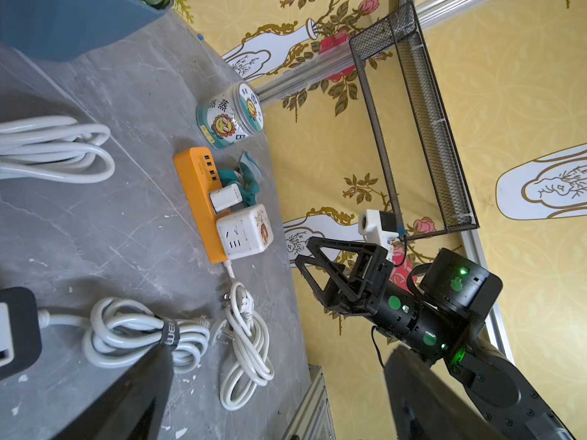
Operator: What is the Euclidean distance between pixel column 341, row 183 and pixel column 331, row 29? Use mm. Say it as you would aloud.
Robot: three hundred forty-two millimetres
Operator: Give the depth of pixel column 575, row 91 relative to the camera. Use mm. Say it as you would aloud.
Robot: five hundred thirty-three millimetres
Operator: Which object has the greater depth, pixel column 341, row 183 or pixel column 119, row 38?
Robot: pixel column 341, row 183
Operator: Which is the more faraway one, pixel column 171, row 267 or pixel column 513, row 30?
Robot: pixel column 513, row 30
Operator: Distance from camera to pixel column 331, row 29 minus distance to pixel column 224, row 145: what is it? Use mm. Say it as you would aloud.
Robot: one hundred sixty-four millimetres
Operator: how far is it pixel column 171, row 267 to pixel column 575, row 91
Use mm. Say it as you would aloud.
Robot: seven hundred ninety-one millimetres
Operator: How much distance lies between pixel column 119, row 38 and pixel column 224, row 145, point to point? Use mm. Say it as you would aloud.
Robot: two hundred twenty-eight millimetres
